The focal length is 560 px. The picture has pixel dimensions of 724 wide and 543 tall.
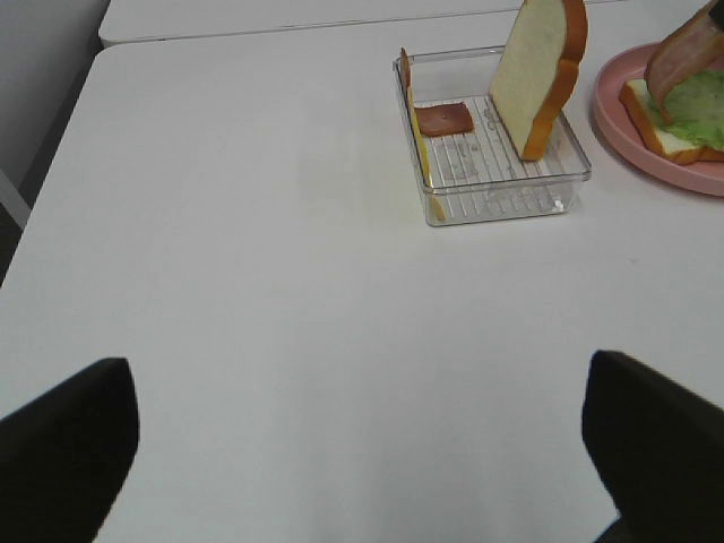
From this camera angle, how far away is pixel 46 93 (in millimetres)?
654

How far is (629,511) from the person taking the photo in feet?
0.346

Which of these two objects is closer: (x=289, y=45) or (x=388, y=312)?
(x=388, y=312)

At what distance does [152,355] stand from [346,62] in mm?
393

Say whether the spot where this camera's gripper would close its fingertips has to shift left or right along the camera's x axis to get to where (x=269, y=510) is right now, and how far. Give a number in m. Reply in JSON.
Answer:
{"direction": "left", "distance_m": 0.053}

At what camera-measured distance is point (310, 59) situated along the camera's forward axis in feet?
2.110

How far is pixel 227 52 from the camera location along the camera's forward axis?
2.163 feet

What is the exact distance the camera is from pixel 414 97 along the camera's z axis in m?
0.586

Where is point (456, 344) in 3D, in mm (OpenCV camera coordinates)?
(69, 70, 397)

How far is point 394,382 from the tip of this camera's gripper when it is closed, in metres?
0.268

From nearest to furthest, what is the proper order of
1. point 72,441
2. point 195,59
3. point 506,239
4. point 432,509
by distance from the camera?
point 72,441 → point 432,509 → point 506,239 → point 195,59

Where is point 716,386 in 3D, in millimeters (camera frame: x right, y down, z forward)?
(234, 91, 369)

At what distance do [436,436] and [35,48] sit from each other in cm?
60.9

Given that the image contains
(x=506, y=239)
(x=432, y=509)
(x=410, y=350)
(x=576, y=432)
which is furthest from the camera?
(x=506, y=239)

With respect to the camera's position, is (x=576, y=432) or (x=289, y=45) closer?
(x=576, y=432)

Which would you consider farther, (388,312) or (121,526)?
(388,312)

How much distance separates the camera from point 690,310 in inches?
16.04

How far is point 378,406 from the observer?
370mm

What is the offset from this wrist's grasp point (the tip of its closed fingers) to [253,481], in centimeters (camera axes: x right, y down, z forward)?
(-6.5, 11.1, 22.2)

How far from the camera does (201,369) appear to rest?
0.393 m

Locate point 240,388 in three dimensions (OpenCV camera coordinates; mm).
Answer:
(-82, 97, 383)

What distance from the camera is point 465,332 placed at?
15.89 inches

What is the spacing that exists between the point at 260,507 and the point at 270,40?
0.528 metres

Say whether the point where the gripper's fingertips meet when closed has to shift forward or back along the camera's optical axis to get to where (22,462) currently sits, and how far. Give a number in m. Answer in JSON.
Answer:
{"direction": "back", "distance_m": 0.039}

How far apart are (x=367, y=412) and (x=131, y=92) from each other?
0.451 metres

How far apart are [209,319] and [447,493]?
0.208 meters

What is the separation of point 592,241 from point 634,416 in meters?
0.379
